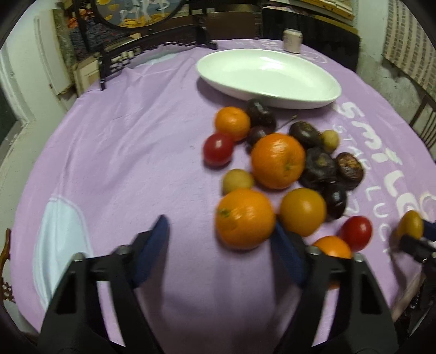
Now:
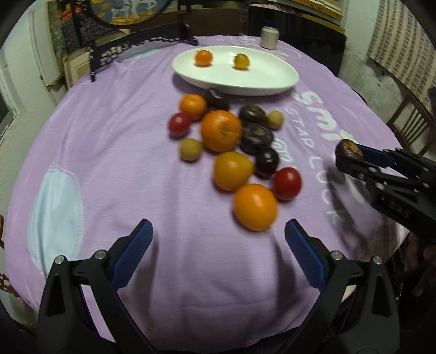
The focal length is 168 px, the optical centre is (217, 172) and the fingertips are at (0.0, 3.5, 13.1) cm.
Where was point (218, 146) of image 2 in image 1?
[278, 183]
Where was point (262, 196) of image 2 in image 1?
[339, 252]
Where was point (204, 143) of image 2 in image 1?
[256, 176]
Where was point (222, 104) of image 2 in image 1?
[270, 121]
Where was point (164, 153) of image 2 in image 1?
[200, 189]
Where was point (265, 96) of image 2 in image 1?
[310, 110]
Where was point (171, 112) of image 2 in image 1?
[202, 129]
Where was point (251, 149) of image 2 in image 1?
[315, 185]
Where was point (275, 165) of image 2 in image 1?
[343, 208]
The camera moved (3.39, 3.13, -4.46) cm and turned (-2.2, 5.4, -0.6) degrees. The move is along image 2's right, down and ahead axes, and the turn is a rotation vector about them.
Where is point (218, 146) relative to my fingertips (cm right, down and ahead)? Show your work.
Same point in image 1: (278, 183)
Lens distortion: small
Without the rotation = (278, 183) rotated by (2.2, -5.4, 0.6) degrees = (260, 177)
Shift in x = 260 - 218 = 42 px
Pixels from centre = 260 - 217 = 43 px
Depth = (focal length * move right - pixels from centre * move ahead) / shift = (168 * 3.39 - 43 * (-4.46)) / 42 = (569.52 - (-191.78)) / 42 = 761.3 / 42 = 18.1 cm
Right of the camera = (x - centre x) * depth / focal length = (218 - 217) * 18.1 / 168 = 0.1 cm
Down from the camera = (y - centre y) * depth / focal length = (146 - 172) * 18.1 / 168 = -2.8 cm
From the fingertips = (right, down, depth) - fingertips = (0.1, -2.8, 18.1) - (0.0, 3.5, 13.1) = (0.1, -6.3, 5.0) cm
Between the fingers? no
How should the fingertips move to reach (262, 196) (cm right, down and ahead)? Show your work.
Same point in image 1: (339, 252)
Lens distortion: too large to triangulate
Depth ~ 13.0 cm
Right of the camera = (x - centre x) * depth / focal length = (262 - 217) * 13.0 / 168 = 3.5 cm
Down from the camera = (y - centre y) * depth / focal length = (196 - 172) * 13.0 / 168 = 1.9 cm
From the fingertips = (right, down, depth) - fingertips = (3.5, 1.9, 13.0) - (0.0, 3.5, 13.1) = (3.5, -1.6, -0.1) cm
Between the fingers? maybe
